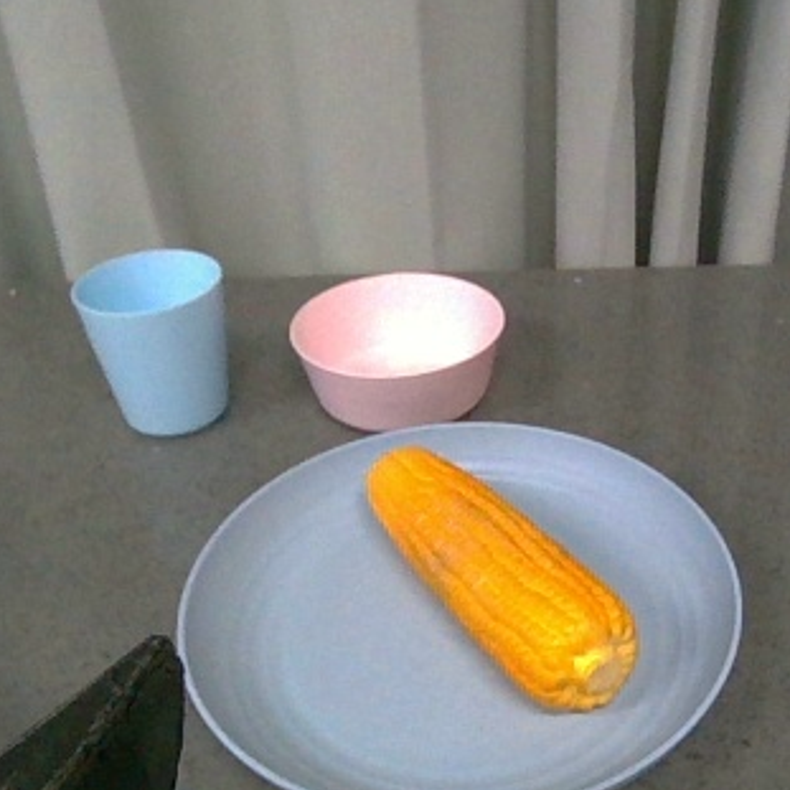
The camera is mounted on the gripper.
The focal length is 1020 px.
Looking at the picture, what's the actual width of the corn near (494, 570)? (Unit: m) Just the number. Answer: 0.049
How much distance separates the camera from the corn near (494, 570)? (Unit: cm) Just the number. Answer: 39.2
